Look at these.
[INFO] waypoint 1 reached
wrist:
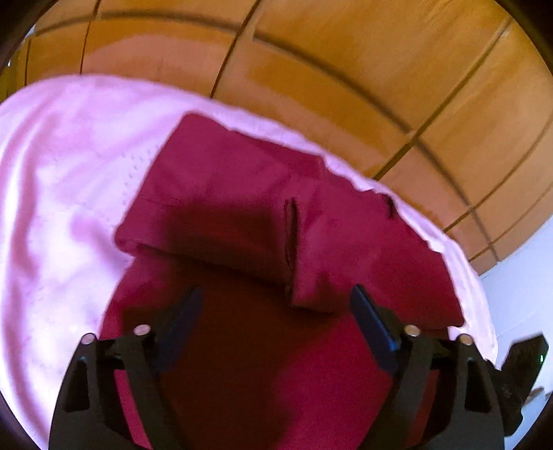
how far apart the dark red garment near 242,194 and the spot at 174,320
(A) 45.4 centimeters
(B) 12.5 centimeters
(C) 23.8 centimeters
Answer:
(B)
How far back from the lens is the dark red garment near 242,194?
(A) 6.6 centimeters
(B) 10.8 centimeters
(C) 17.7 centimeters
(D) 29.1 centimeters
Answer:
(C)
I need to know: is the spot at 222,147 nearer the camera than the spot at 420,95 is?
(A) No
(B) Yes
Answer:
(B)
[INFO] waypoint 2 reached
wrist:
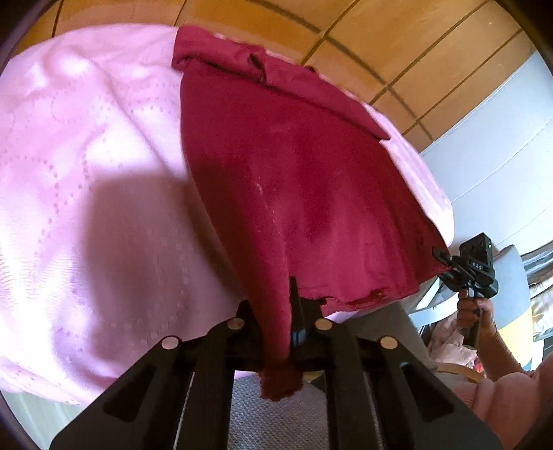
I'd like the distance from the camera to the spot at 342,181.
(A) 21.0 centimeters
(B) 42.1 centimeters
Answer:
(A)
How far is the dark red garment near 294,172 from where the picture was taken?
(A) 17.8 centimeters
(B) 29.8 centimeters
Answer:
(A)
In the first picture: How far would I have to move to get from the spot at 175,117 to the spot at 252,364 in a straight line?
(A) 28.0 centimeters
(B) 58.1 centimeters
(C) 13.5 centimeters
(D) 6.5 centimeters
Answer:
(A)
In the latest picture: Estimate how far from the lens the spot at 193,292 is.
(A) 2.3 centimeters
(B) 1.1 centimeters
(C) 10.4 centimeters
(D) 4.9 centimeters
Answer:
(C)
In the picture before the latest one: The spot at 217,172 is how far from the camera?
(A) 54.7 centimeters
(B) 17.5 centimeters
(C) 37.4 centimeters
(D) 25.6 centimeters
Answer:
(B)
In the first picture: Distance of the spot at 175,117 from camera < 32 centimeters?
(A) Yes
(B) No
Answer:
(A)
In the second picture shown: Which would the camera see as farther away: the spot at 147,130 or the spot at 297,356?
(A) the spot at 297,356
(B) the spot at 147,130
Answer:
(B)
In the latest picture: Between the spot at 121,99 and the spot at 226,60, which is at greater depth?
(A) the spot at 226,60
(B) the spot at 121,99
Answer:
(A)
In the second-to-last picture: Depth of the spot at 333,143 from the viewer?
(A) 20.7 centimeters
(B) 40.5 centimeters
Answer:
(B)
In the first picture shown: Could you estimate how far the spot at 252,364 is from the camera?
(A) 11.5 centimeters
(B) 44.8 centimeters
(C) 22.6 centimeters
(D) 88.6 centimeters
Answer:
(A)
